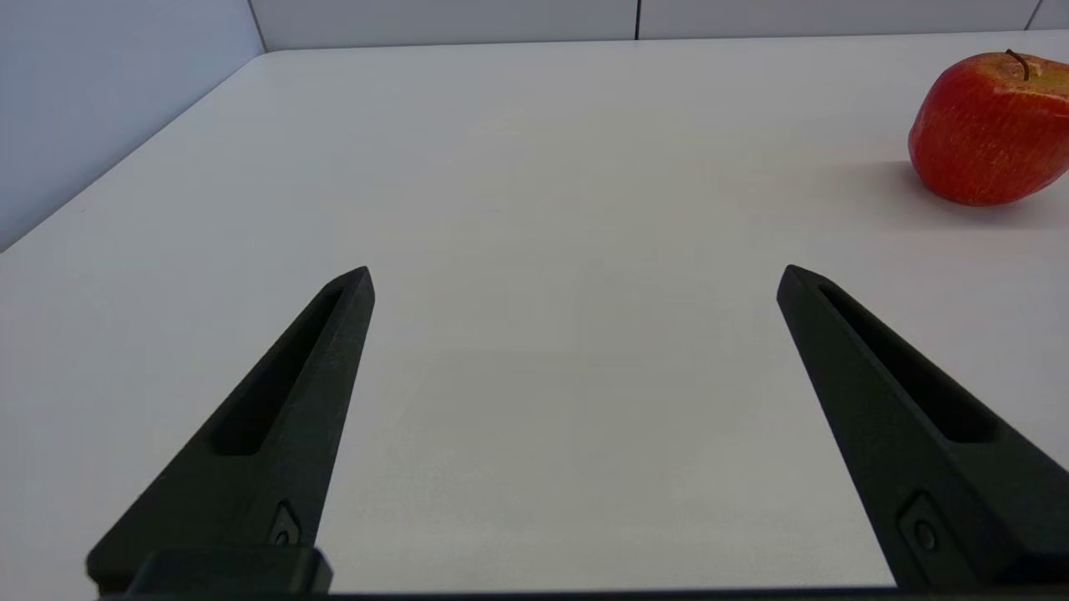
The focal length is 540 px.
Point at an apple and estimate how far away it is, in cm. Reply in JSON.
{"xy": [990, 128], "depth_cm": 29.0}
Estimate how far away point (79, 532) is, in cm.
19.4
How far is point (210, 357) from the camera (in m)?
0.256
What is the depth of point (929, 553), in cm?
7.8
